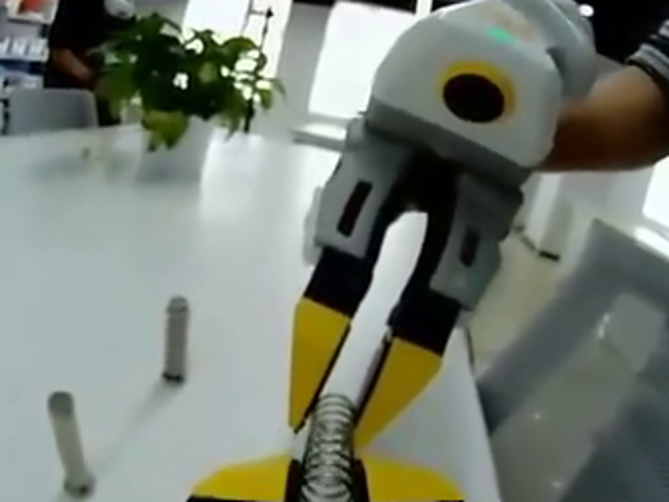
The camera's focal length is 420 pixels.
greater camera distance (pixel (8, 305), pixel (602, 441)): pixel (8, 305)
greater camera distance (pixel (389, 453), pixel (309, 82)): pixel (309, 82)
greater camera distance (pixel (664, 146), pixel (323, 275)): pixel (664, 146)
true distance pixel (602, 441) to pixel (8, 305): 0.443 meters
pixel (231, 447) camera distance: 0.209 meters
